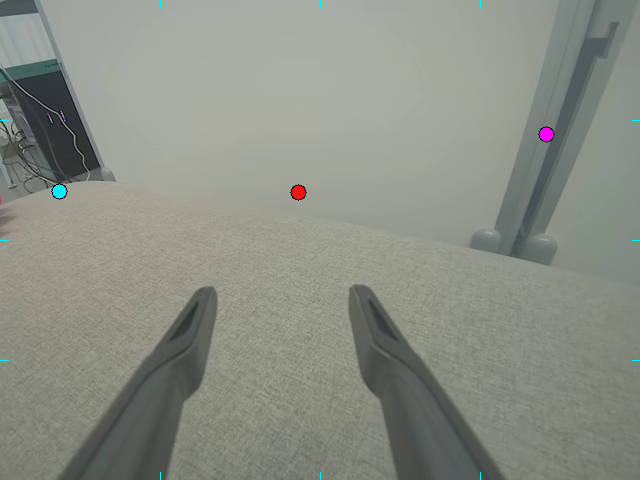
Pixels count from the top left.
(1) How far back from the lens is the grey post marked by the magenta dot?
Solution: 46.2 centimetres.
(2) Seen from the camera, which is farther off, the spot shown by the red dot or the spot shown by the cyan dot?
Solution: The spot shown by the red dot.
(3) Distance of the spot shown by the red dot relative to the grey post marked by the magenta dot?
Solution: 39.0 centimetres.
